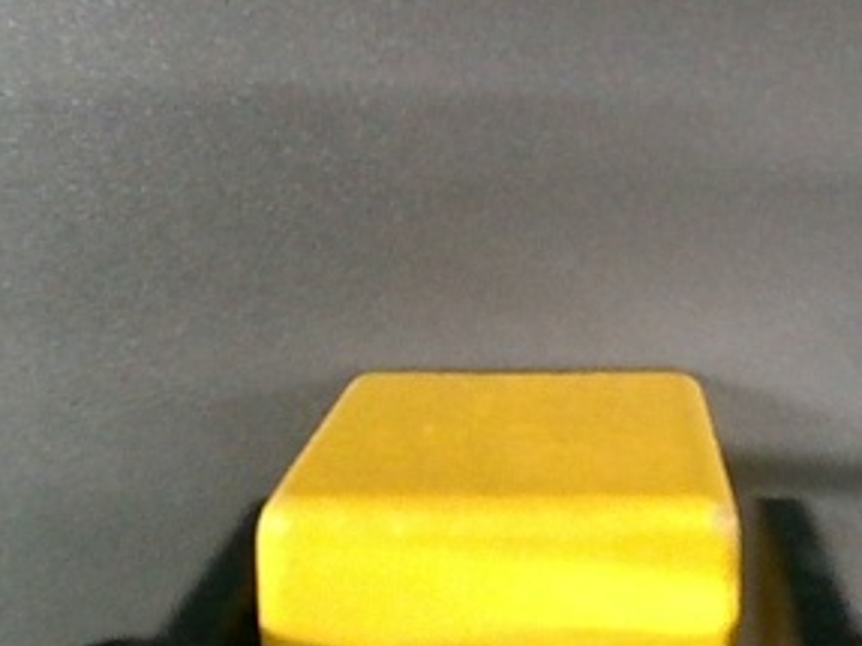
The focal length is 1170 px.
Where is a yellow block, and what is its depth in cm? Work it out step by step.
Location: (497, 566)
Opposite edges: (262, 623), (734, 623)
Size in the image = 734 - 262 = 472 px
Real size: about 4.8 cm
Depth = focal length * real size / size in the image = 1170 * 4.8 / 472 = 11.9 cm
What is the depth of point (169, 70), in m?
0.159
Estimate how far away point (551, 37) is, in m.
0.159
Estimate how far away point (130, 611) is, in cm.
16.7
